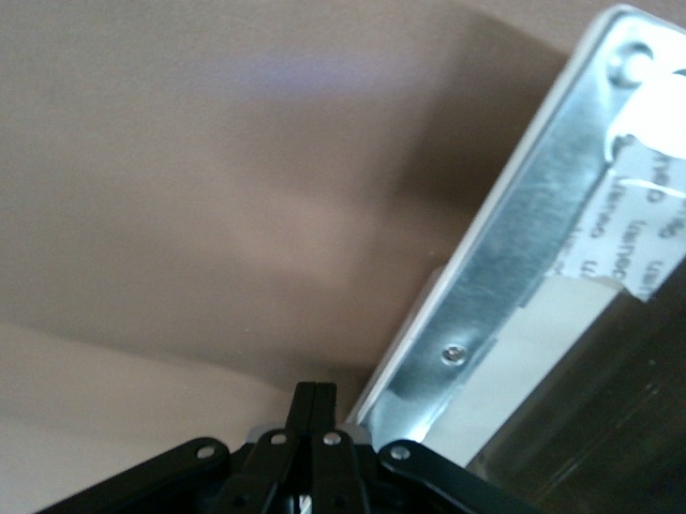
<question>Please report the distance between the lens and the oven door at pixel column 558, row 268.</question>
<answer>around 0.099m</answer>
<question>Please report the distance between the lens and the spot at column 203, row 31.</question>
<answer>around 0.114m</answer>
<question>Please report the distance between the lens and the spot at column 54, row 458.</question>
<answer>around 0.209m</answer>
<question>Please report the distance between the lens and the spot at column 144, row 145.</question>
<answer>around 0.130m</answer>
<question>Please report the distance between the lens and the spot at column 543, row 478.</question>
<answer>around 0.195m</answer>
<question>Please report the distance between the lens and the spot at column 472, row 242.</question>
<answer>around 0.099m</answer>
